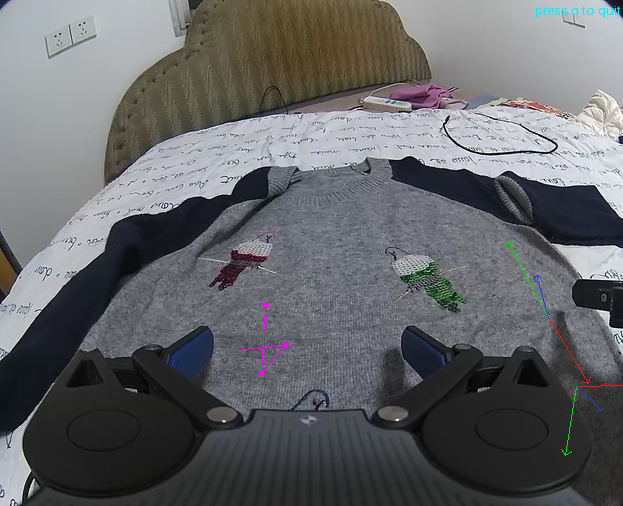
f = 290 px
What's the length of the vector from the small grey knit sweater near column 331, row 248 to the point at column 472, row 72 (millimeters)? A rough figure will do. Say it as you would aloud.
Two thousand one hundred thirty-five millimetres.
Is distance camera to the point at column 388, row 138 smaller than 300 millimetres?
No.
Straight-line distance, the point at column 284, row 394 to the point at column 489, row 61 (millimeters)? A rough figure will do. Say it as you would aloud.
Two thousand two hundred thirty-three millimetres.
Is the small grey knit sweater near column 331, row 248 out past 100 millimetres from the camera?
Yes.
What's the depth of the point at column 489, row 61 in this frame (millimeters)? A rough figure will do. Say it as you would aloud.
One thousand three hundred forty-one millimetres.
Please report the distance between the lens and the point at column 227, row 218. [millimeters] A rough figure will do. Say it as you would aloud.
Two hundred seventy millimetres.
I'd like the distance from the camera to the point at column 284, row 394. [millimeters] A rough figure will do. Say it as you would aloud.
One hundred forty-six millimetres.
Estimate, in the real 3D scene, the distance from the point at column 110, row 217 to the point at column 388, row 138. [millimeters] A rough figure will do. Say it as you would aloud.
Four hundred seventy-nine millimetres.
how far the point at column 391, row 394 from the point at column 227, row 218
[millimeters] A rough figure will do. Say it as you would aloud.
Two hundred ten millimetres.
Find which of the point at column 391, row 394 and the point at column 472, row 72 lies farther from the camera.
The point at column 472, row 72.
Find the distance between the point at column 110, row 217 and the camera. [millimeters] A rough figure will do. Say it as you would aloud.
Three hundred fifty-eight millimetres.
